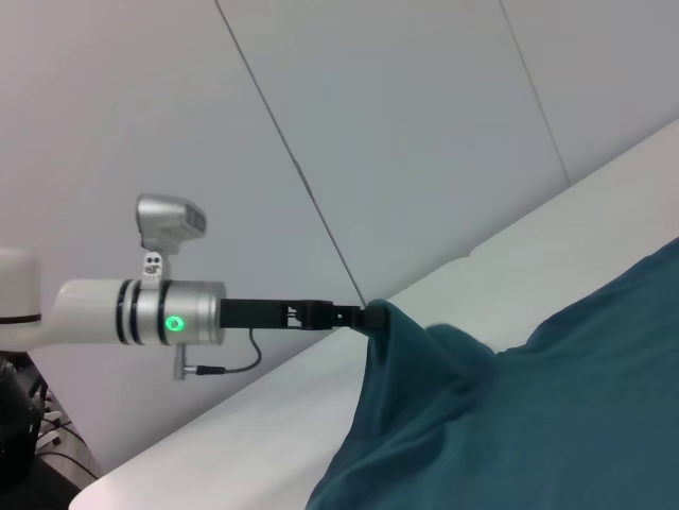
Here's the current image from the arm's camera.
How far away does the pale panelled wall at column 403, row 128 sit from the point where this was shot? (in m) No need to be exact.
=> 0.90 m.
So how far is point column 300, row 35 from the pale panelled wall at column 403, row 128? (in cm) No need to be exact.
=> 19 cm.
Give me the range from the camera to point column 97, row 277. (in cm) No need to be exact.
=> 79 cm.
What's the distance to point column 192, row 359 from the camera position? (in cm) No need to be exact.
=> 84 cm.
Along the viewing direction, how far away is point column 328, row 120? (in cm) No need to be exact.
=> 87 cm.
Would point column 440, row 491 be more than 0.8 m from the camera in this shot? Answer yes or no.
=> No.
